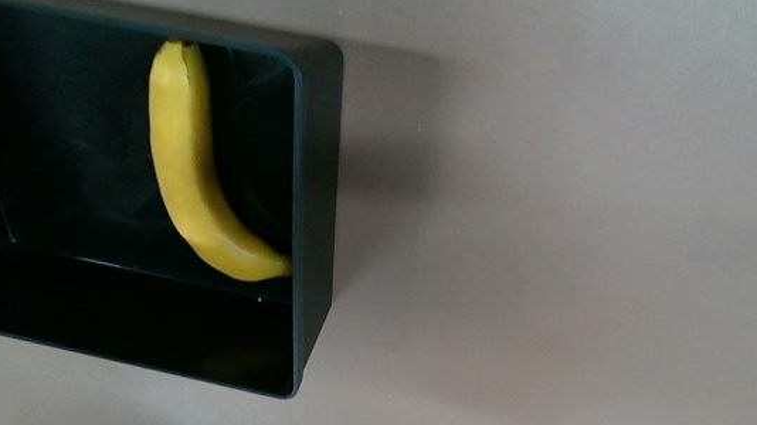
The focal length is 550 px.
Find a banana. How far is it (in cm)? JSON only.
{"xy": [202, 214], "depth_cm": 40.3}
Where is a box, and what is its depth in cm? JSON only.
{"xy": [91, 271], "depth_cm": 48.0}
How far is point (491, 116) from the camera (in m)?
0.37
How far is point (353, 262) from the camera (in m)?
0.45
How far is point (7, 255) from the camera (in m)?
0.48
